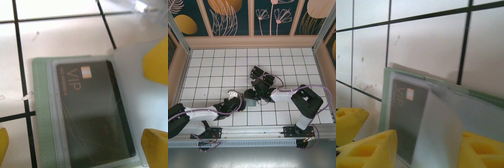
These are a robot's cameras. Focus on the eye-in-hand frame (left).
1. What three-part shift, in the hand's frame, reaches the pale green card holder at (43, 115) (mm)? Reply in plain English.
Head 26 mm left, 1 mm up and 19 mm forward.
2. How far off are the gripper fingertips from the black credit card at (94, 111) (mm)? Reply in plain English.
About 30 mm straight-line.
